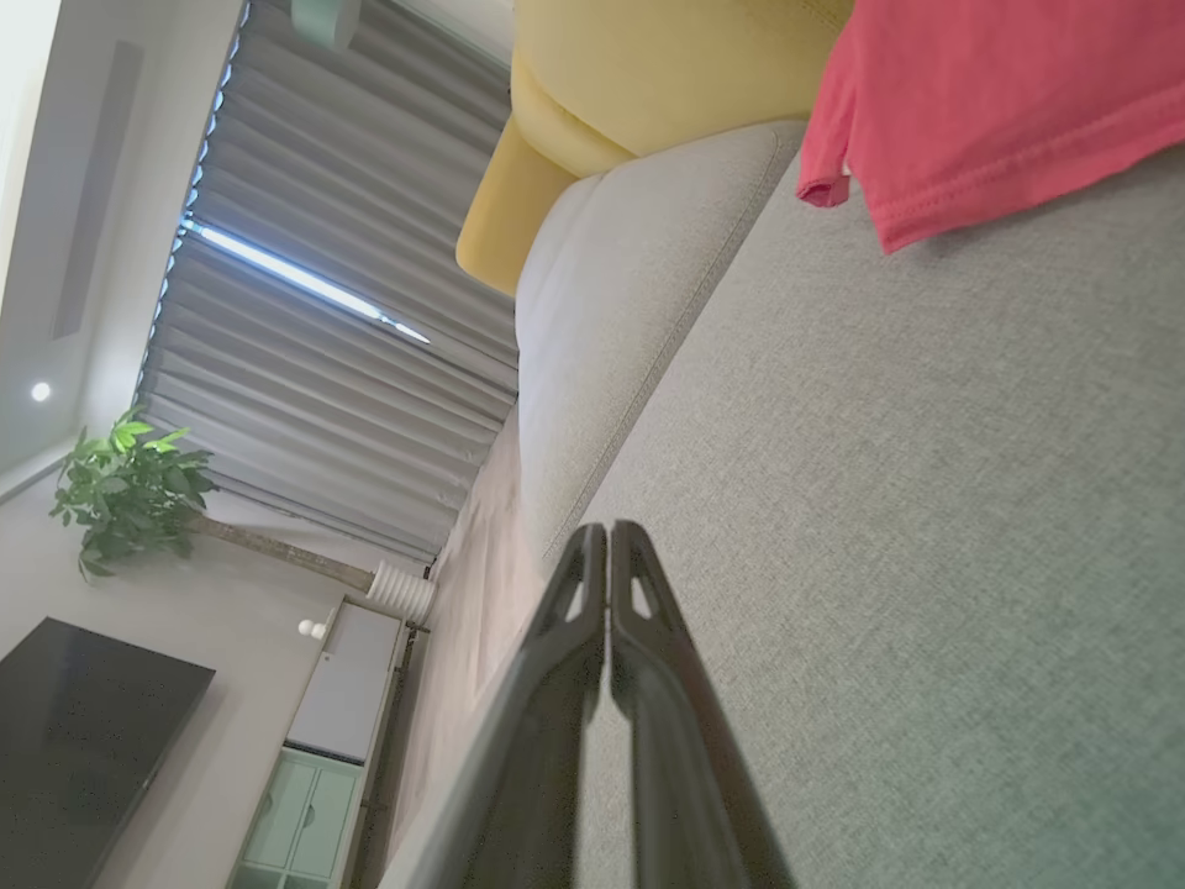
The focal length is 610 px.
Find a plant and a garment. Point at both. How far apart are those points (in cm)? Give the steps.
Plant: at (130, 493), depth ≈ 287.8 cm
Garment: at (1044, 100), depth ≈ 15.5 cm
Gap in the image plane ≈ 239.5 cm
Depth gap = 287.8 - 15.5 = 272.3 cm
Straight-line distance = √(gap in the image plane² + depth gap²) = √(239.5² + 272.3²) = 362.6 cm
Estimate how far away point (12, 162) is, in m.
2.33
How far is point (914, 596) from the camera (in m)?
0.17
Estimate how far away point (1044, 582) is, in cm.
13.8
